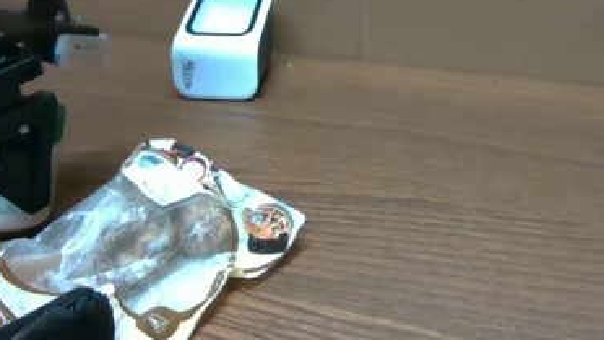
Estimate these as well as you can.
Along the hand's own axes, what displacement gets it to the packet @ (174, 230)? 121 mm to the left; 126 mm down; 198 mm forward.
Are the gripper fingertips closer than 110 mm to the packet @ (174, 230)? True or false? False.
